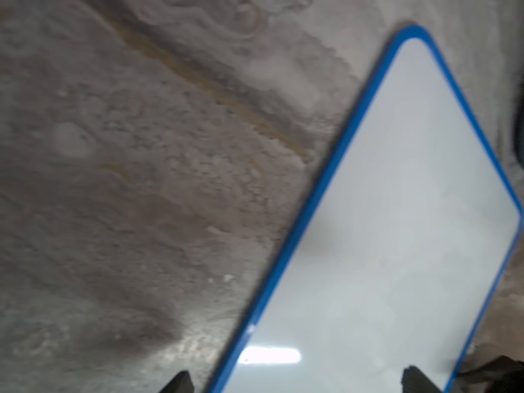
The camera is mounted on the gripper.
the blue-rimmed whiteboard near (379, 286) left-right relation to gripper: right
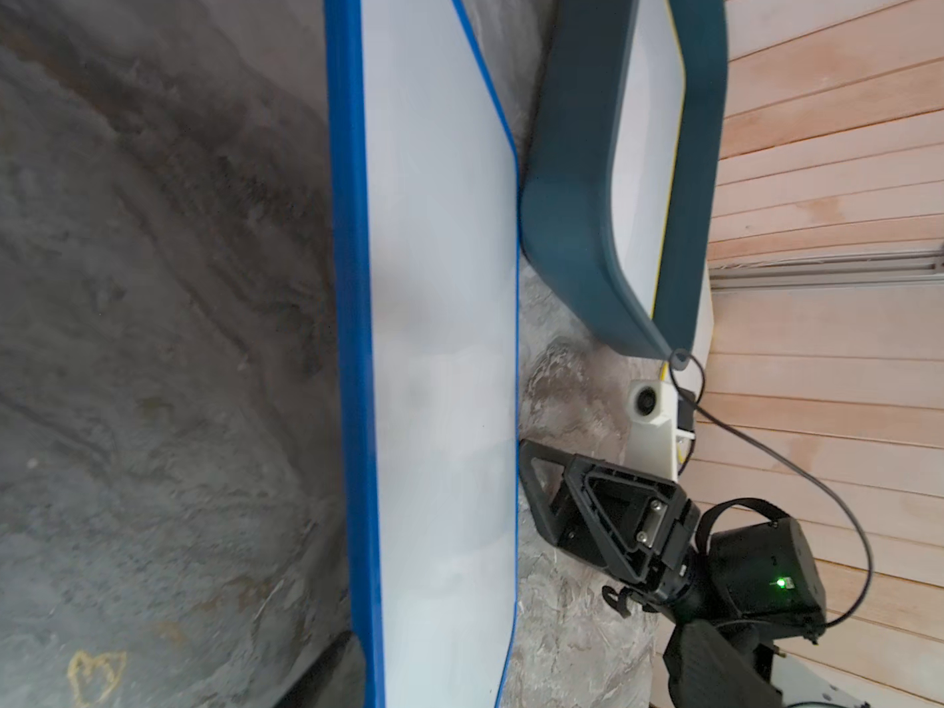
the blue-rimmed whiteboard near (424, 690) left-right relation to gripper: left
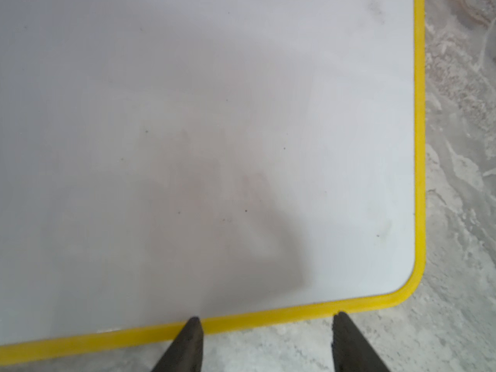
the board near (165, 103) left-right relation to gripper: left
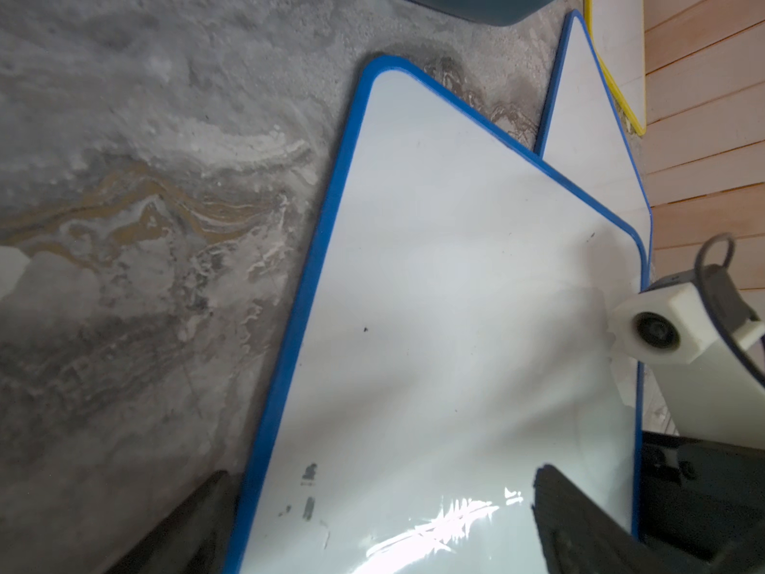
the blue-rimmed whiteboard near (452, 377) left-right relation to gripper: right
